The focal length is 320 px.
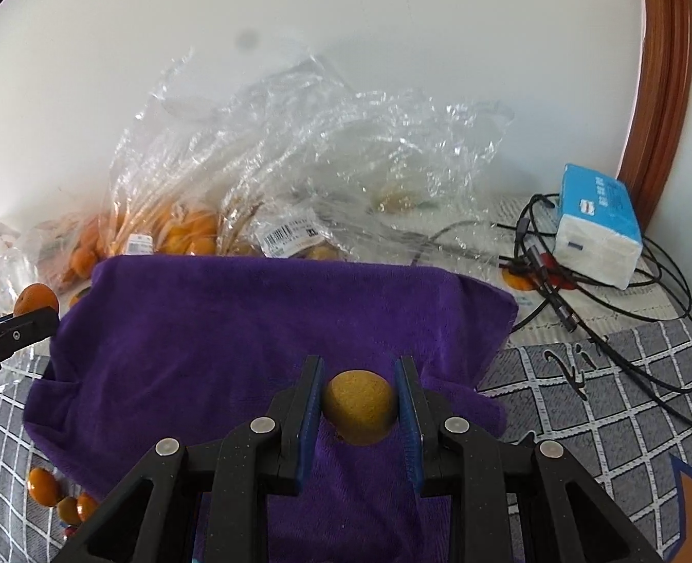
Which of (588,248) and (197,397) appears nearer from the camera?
(197,397)

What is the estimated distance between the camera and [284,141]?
0.279 m

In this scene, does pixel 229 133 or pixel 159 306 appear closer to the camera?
pixel 159 306

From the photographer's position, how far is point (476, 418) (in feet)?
0.432

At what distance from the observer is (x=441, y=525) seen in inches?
4.24

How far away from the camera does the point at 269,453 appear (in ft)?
0.231

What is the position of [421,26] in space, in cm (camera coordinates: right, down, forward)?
(7.1, -25.2, 23.2)

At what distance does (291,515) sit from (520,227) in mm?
315

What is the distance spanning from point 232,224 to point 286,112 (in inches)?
4.68

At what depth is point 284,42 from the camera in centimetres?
24.7

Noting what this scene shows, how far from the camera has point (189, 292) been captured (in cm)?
25.7

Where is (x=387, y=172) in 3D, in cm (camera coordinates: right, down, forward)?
(3.8, -10.0, 27.7)

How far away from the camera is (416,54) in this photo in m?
0.254

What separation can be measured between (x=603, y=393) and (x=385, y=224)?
228mm

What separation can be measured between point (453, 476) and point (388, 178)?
10.26 inches

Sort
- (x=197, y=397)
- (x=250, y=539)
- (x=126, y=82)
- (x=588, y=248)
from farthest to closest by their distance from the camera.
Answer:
(x=126, y=82), (x=588, y=248), (x=197, y=397), (x=250, y=539)

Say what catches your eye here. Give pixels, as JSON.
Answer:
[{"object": "small loose fruits", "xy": [45, 488]}, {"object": "cables", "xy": [611, 305]}]

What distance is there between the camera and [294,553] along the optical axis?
0.121 metres
